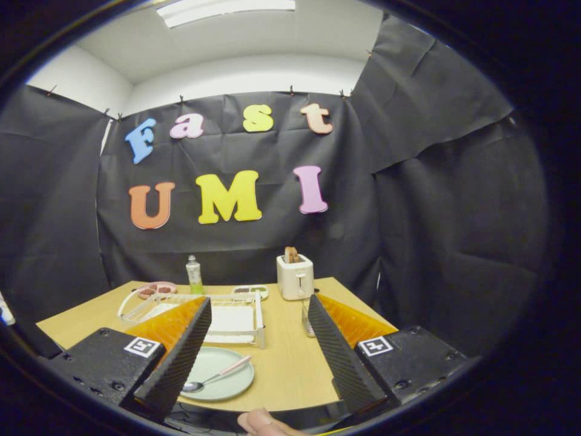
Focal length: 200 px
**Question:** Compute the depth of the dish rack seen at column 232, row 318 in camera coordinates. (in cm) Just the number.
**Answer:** 51.2

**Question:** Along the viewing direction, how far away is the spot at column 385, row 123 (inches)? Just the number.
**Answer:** 33.3

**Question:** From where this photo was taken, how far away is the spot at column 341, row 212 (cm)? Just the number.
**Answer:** 110.9

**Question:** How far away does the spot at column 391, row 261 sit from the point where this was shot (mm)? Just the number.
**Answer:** 968

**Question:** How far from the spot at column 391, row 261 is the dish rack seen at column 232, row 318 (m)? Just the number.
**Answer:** 0.882

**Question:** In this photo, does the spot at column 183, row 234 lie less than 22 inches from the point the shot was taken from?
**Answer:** no

